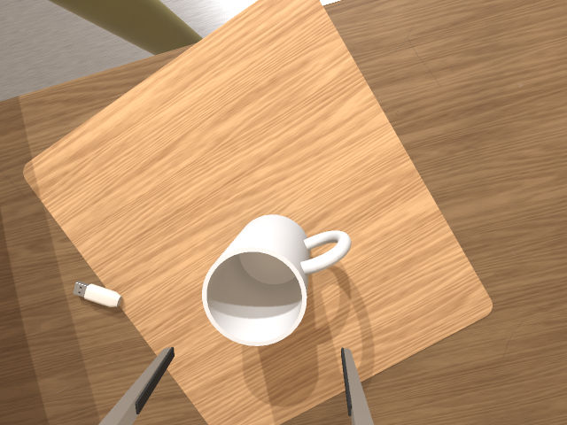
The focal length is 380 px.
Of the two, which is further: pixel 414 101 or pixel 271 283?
pixel 271 283

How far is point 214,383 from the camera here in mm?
379

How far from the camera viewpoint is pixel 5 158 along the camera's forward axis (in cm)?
35.5

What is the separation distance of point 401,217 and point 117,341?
0.30 m

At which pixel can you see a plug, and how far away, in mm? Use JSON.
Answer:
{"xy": [97, 294], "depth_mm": 360}

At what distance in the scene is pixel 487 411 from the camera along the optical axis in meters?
0.36

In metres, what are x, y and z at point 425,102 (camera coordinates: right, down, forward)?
(0.120, -0.093, 0.312)

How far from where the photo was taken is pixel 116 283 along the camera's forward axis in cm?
36.7

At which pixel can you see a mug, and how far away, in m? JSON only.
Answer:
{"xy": [263, 282], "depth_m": 0.350}

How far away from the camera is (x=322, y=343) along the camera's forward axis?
0.36m

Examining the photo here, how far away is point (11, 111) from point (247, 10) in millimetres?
226

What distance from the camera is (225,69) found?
0.32m

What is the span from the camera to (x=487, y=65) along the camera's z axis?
30.2cm

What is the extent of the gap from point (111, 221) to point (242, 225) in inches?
4.75

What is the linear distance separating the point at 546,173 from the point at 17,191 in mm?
471

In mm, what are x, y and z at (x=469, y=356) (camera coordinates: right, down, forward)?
(178, 137, 351)

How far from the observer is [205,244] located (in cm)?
35.2

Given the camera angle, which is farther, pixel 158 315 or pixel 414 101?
pixel 158 315
